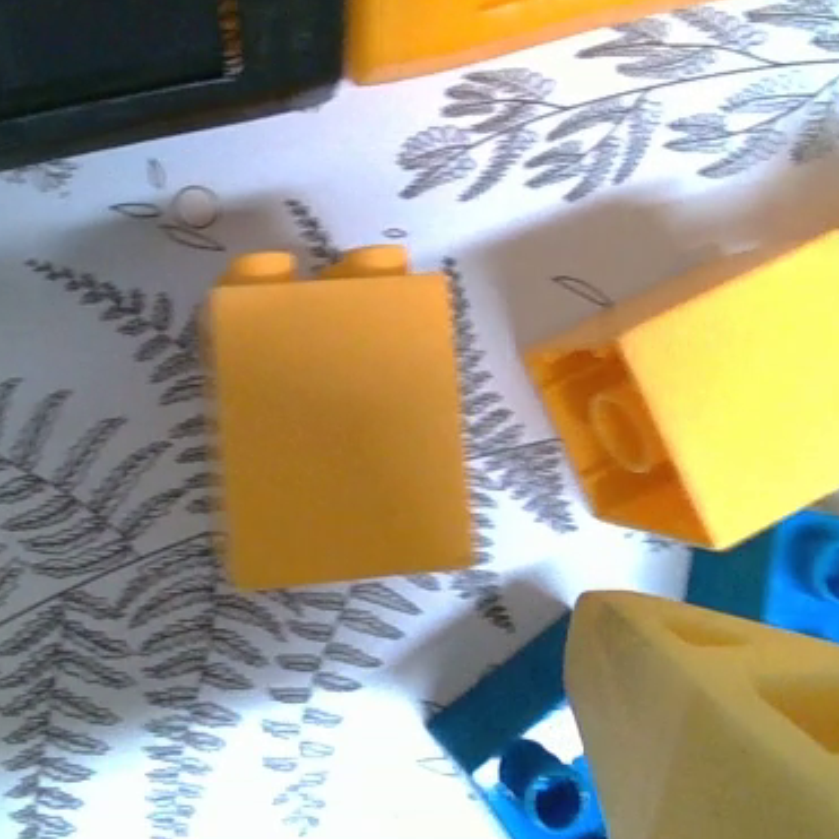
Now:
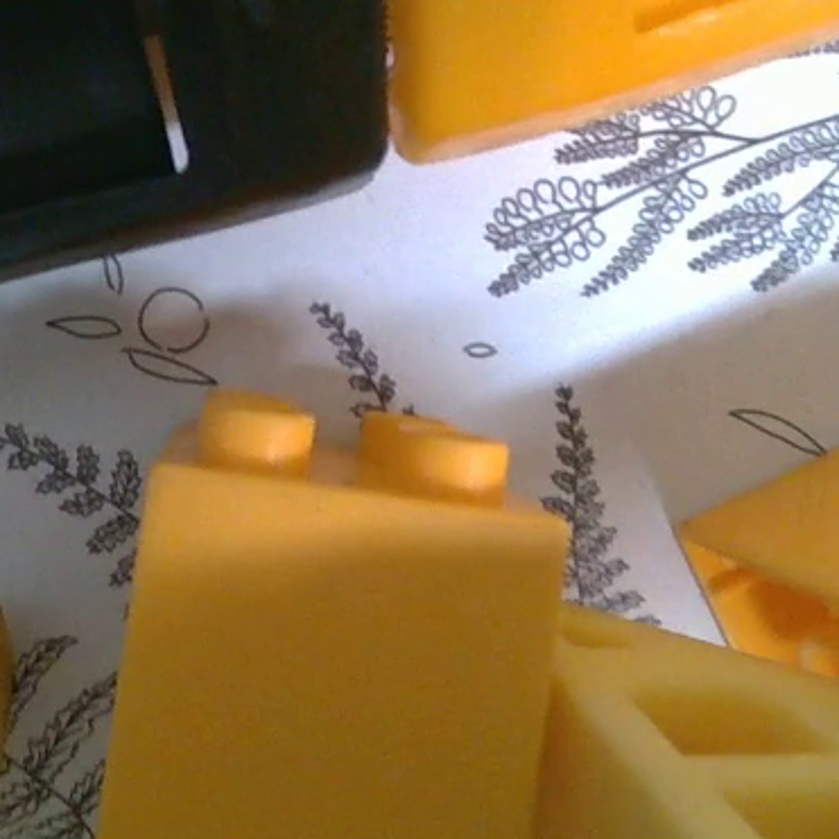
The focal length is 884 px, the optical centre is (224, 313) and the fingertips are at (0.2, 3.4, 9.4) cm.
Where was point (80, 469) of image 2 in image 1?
[132, 304]
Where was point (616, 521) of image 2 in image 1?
[484, 346]
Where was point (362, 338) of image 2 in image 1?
[320, 222]
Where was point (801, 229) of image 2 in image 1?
[595, 164]
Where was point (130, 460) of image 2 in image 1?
[166, 298]
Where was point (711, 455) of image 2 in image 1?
[541, 306]
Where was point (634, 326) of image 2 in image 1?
[493, 222]
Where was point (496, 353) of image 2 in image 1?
[405, 235]
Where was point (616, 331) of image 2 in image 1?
[481, 224]
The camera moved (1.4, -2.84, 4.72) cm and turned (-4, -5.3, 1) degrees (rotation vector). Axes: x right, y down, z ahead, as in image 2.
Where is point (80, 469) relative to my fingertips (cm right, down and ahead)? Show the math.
Same point in image 1: (132, 304)
Lens distortion: small
Without the rotation = (132, 304) rotated by (4, 5.3, -1) degrees = (213, 243)
Shift in y = 243 − 469 = -226 px
Pixels from centre = 243 − 313 = -70 px
Depth = (focal length × move down − pixels from centre × move ahead) / shift = (884 × (-2.84) − (-70) × 4.72) / (-226) = (-2510.56 − (-330.4)) / (-226) = -2180.16 / (-226) = 9.6 cm
Right of the camera = (x − centre x) × depth / focal length = (80 − 224) × 9.6 / 884 = -1.6 cm
Down from the camera = (y − centre y) × depth / focal length = (469 − 313) × 9.6 / 884 = 1.7 cm
Offset = (right, down, depth) − fingertips = (-1.6, 1.7, 9.6) − (0.2, 3.4, 9.4) = (-1.8, -1.7, 0.2) cm
Is that point where the fingertips would close? maybe
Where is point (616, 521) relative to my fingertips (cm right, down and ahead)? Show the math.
Same point in image 1: (484, 346)
Lens distortion: small
Without the rotation = (484, 346) rotated by (4, 5.3, -1) degrees = (576, 279)
Shift in y = 279 − 521 = -242 px
Pixels from centre = 279 − 313 = -34 px
Depth = (focal length × move down − pixels from centre × move ahead) / shift = (884 × (-2.84) − (-34) × 4.72) / (-242) = (-2510.56 − (-160.48)) / (-242) = -2350.08 / (-242) = 9.7 cm
Right of the camera = (x − centre x) × depth / focal length = (616 − 224) × 9.7 / 884 = 4.3 cm
Down from the camera = (y − centre y) × depth / focal length = (521 − 313) × 9.7 / 884 = 2.3 cm
Offset = (right, down, depth) − fingertips = (4.3, 2.3, 9.7) − (0.2, 3.4, 9.4) = (4.1, -1.1, 0.3) cm
Is that point where the fingertips would close? maybe
